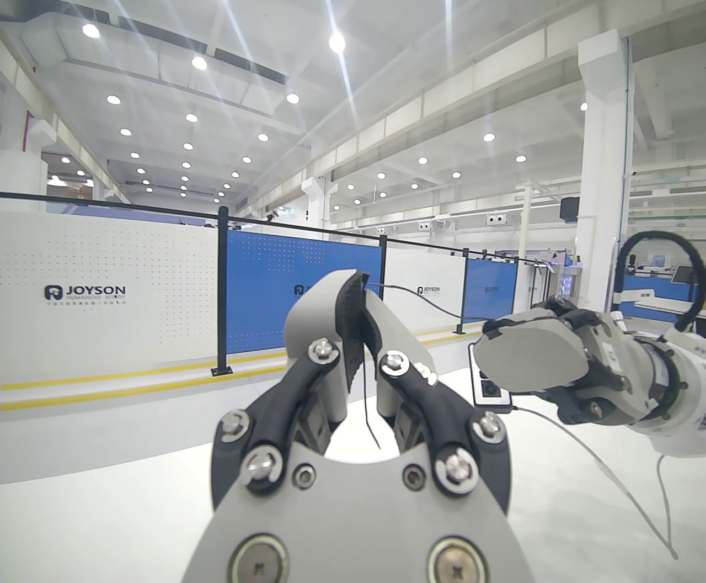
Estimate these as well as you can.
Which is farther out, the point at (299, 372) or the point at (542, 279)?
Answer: the point at (542, 279)
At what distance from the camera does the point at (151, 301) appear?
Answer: around 1.63 metres
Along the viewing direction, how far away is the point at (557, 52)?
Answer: around 3.26 metres
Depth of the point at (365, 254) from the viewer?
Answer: around 2.41 metres
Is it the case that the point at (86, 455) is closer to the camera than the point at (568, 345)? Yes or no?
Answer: no
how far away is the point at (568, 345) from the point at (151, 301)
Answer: around 2.06 metres
